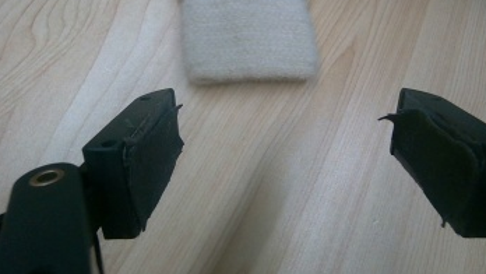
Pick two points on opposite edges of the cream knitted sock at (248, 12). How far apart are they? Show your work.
Actual size ≈ 7.4 cm
Opposite edges: (180, 14), (307, 11)
Size in pixels = √((307 − 180)² + (14 − 11)²) = 127 px
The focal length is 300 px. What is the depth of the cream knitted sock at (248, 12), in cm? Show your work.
Depth = focal length × actual size ÷ size in pixels = 300 × 7.4 ÷ 127 = 17.5 cm
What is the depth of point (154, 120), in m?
0.09
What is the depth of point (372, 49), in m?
0.20
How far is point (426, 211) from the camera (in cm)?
16.3
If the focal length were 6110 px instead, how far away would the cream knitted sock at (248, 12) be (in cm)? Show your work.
Depth = focal length × actual size ÷ size in pixels = 6110 × 7.4 ÷ 127 = 356.0 cm
